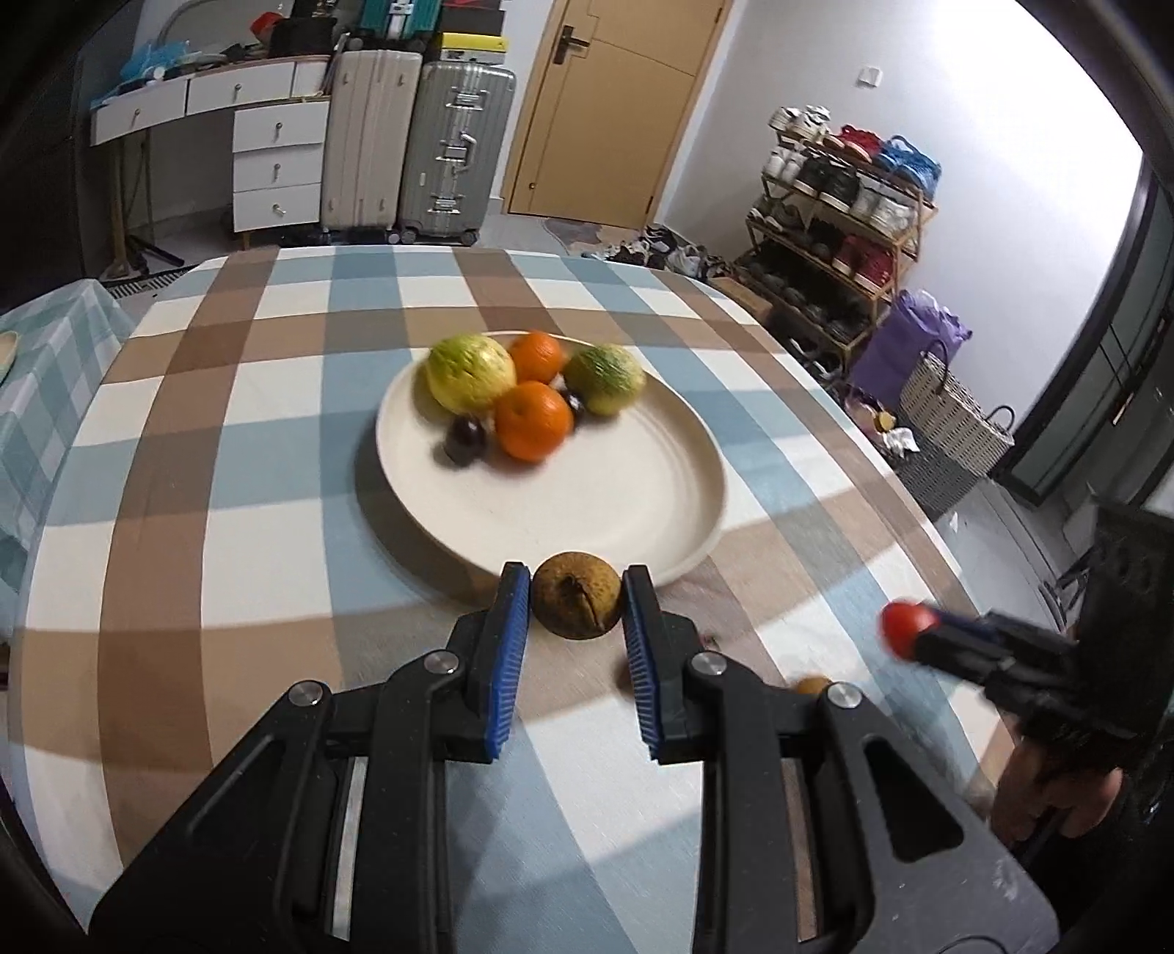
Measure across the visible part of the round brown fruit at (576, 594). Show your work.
Physical span ≈ 2.5 cm
Opposite edges: (576, 551), (576, 640)
Span in the image = 640 − 551 = 89 px
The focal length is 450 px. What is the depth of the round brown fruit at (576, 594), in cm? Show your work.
Depth = focal length × physical span / span in the image = 450 × 2.5 / 89 = 12.6 cm
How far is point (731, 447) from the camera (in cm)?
32.7
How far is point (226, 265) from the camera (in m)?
0.335
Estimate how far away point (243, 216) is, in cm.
111.4
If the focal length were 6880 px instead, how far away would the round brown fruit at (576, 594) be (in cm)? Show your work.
Depth = focal length × physical span / span in the image = 6880 × 2.5 / 89 = 193.3 cm
